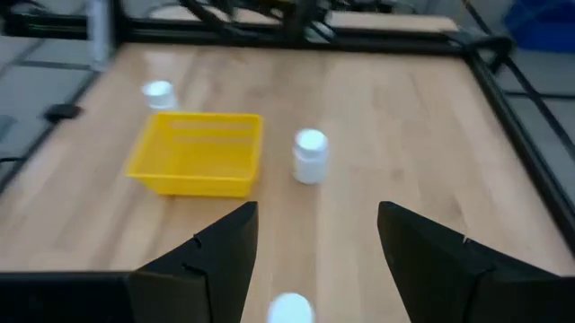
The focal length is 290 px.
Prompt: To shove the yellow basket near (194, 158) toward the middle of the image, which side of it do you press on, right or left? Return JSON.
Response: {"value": "left"}

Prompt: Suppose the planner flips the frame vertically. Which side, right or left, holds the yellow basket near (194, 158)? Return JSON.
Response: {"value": "left"}

